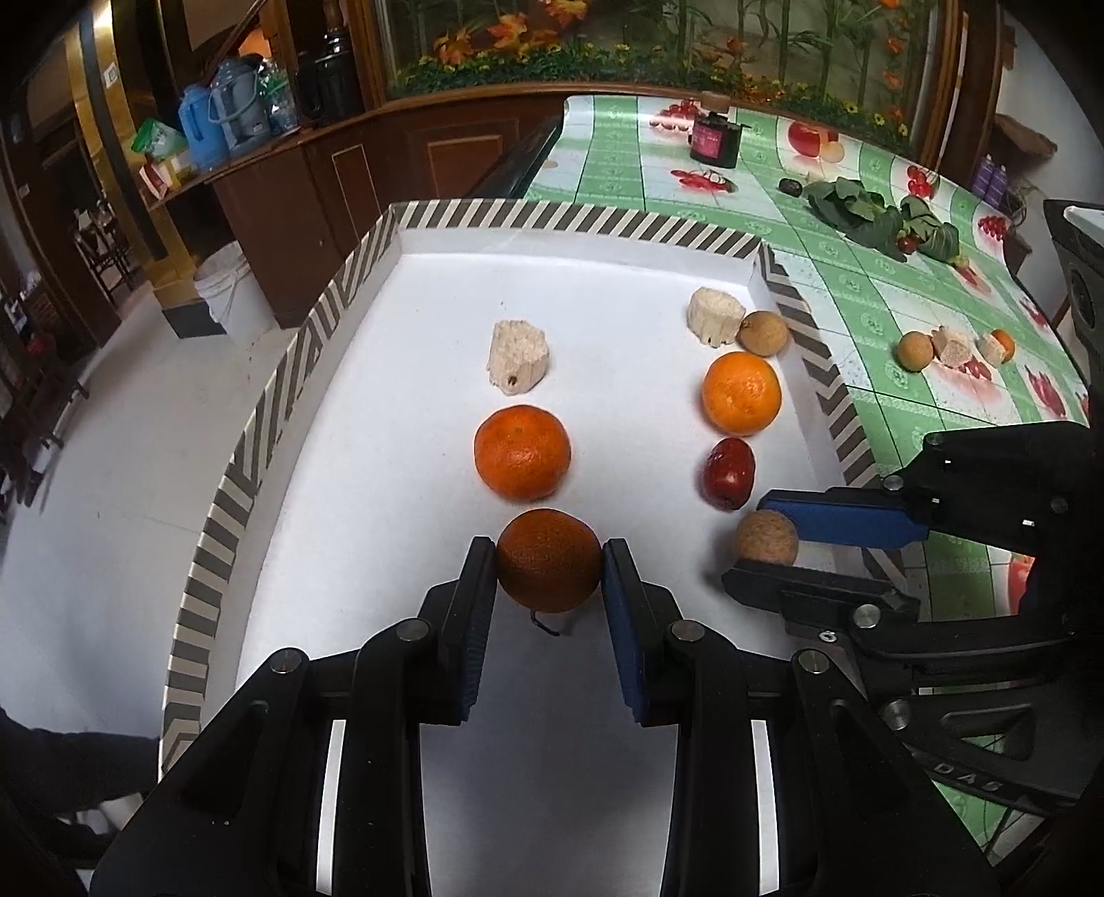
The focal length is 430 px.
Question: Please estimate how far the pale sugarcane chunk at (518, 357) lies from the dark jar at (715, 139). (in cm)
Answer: About 41.4 cm

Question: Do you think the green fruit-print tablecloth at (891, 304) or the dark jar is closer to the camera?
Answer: The green fruit-print tablecloth

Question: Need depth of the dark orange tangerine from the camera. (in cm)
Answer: About 10.9 cm

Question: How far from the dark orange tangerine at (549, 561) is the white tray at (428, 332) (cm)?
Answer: About 13.7 cm

